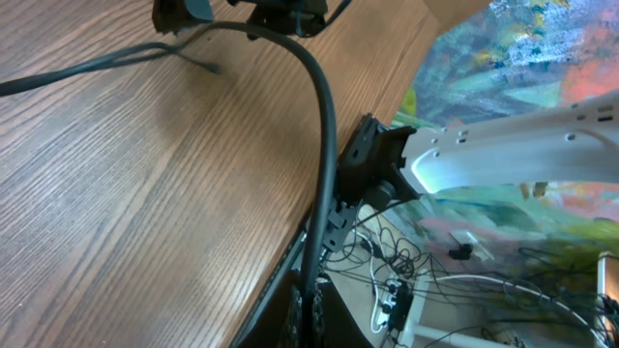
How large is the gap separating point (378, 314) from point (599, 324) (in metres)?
0.837

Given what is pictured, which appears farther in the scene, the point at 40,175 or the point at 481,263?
the point at 481,263

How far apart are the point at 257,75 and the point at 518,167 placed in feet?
1.189

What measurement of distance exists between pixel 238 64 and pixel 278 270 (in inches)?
11.88

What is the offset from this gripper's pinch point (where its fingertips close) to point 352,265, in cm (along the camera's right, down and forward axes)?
(20.5, 41.0, 143.8)

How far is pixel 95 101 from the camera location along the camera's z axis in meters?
0.357

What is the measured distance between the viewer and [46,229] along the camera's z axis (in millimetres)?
314

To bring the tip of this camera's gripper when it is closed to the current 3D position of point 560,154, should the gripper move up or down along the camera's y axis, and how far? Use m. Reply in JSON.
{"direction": "up", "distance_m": 0.050}

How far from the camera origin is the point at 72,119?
342mm

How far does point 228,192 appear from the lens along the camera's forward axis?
0.421 metres

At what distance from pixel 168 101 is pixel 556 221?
4.284 ft

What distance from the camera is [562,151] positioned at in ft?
0.794

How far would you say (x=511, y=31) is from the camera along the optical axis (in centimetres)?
70.7

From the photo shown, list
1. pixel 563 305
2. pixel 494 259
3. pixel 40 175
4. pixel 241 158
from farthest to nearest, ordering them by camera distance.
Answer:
pixel 494 259 → pixel 563 305 → pixel 241 158 → pixel 40 175

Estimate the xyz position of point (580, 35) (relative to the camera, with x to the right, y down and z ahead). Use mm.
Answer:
(559, -288, 643)

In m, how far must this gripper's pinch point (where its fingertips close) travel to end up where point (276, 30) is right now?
0.261

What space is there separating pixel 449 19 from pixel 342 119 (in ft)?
1.465

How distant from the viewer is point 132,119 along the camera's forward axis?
374mm

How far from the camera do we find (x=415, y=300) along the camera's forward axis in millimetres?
1707

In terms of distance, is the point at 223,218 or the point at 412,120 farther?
the point at 412,120

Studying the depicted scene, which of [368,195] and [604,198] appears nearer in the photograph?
[368,195]

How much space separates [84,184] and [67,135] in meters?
0.056

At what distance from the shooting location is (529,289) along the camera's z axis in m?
1.351

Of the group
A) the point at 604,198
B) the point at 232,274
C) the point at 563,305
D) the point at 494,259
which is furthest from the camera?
the point at 494,259

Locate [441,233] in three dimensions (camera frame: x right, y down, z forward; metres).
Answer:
(0.653, 0.294, 1.562)

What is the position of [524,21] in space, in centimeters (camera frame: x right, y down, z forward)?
(46.7, -33.3, 67.7)

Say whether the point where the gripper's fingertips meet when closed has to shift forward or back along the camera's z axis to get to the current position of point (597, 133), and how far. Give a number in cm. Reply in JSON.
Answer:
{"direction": "forward", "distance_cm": 13.2}
